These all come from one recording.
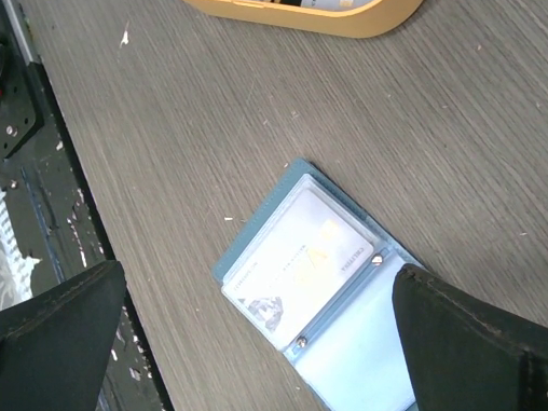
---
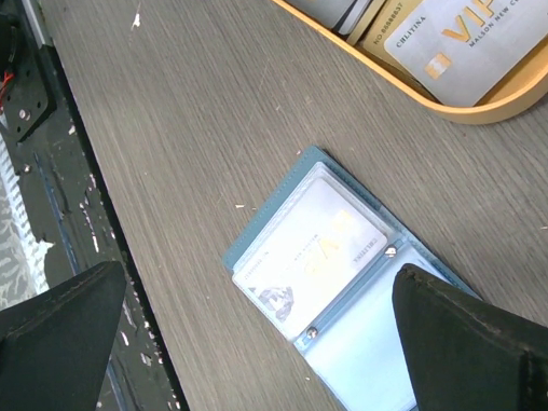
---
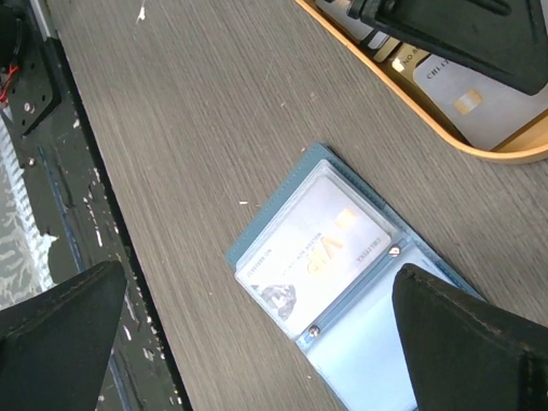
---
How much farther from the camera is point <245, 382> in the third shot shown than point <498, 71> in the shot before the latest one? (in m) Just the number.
0.080
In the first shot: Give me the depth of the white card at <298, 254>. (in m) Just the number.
0.282
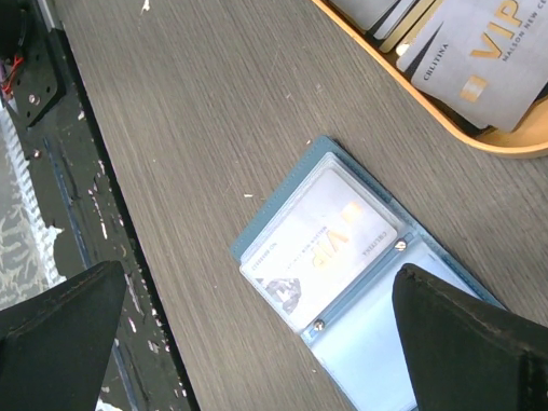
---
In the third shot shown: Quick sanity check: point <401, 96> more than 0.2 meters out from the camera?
yes
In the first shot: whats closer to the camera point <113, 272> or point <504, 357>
point <504, 357>
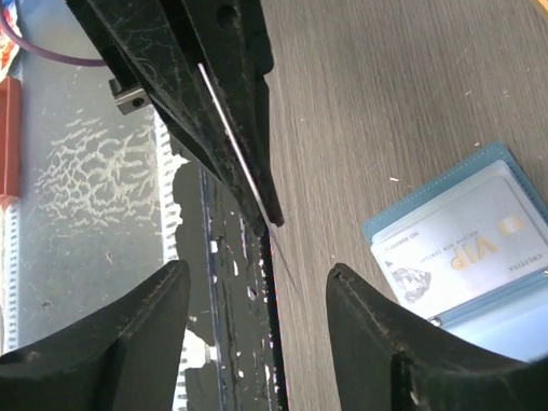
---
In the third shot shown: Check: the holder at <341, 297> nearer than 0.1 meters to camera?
no
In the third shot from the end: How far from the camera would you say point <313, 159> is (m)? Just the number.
0.285
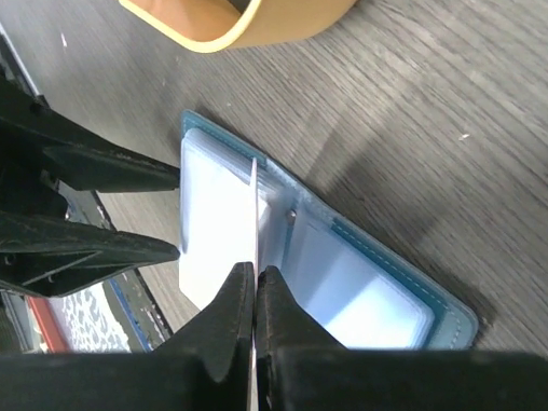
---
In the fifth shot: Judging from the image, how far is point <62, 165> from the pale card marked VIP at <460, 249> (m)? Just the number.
0.538
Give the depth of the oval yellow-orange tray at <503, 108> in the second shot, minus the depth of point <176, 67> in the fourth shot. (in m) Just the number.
-0.146
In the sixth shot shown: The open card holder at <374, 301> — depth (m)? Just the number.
0.154
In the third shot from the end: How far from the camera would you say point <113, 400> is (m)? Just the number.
0.394
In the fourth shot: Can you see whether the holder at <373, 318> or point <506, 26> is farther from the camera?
holder at <373, 318>
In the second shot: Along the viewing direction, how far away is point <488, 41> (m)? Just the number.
0.238
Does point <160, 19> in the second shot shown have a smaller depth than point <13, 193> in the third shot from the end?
yes
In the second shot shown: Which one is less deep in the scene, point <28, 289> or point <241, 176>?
point <241, 176>
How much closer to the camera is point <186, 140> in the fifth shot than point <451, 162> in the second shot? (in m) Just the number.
0.034
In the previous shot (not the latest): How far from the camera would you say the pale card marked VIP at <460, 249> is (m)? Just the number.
0.276
